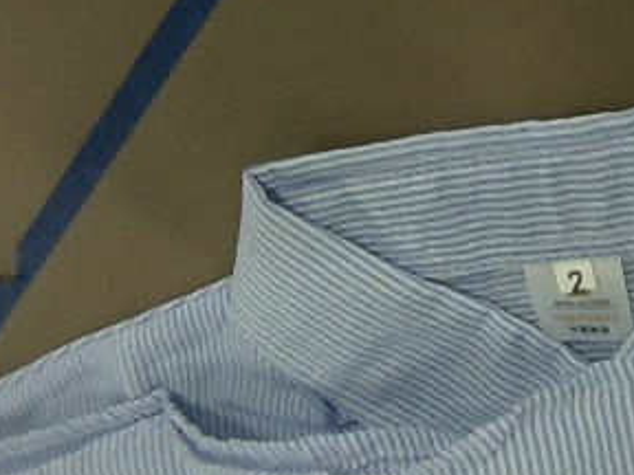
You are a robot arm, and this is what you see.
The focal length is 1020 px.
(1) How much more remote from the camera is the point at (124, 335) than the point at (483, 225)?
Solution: Around 5.1 cm
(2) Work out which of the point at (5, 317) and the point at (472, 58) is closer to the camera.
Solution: The point at (472, 58)
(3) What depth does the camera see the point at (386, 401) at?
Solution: Around 28.4 cm
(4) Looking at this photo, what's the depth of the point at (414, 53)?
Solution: Around 25.4 cm
